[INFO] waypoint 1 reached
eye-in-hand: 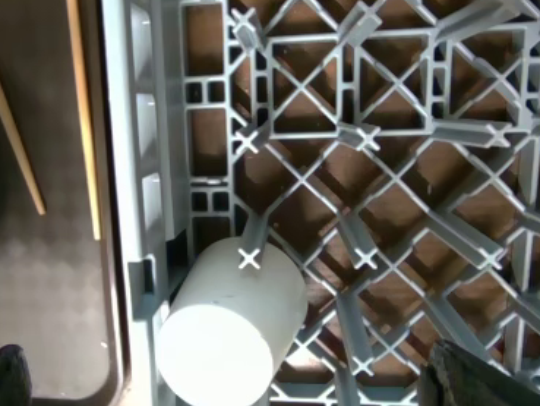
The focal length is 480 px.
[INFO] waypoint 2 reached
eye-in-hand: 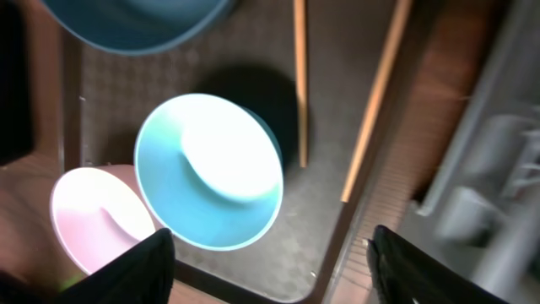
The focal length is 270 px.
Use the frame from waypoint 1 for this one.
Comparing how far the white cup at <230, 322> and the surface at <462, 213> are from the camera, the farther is the surface at <462, 213>.
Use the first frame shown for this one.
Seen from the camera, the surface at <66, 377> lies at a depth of 33.9cm.
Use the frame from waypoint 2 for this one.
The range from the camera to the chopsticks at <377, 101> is 19.5cm.
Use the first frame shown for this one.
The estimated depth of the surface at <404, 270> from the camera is 31.3cm.
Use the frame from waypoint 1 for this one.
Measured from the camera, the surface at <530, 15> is 27.4cm away.
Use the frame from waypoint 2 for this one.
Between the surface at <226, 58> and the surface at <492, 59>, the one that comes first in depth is the surface at <492, 59>.
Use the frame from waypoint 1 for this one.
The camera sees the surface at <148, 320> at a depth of 23.0cm.
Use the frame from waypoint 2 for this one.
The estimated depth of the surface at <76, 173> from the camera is 23.7cm.
